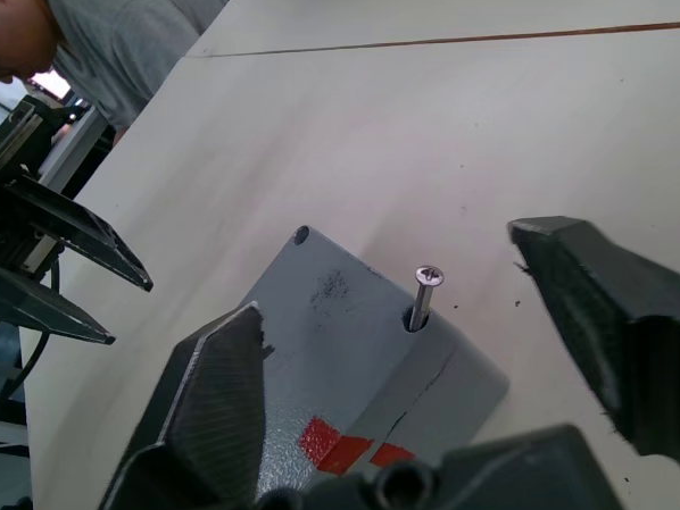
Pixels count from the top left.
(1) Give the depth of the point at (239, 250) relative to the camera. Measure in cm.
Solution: 27.1 cm.
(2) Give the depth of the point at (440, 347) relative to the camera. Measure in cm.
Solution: 11.6 cm.
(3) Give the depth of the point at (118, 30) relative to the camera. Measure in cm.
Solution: 79.3 cm.
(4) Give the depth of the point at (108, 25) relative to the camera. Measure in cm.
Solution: 79.6 cm.
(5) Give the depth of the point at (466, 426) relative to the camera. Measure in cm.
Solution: 12.9 cm.
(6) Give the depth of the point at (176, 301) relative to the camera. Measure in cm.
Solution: 28.9 cm.
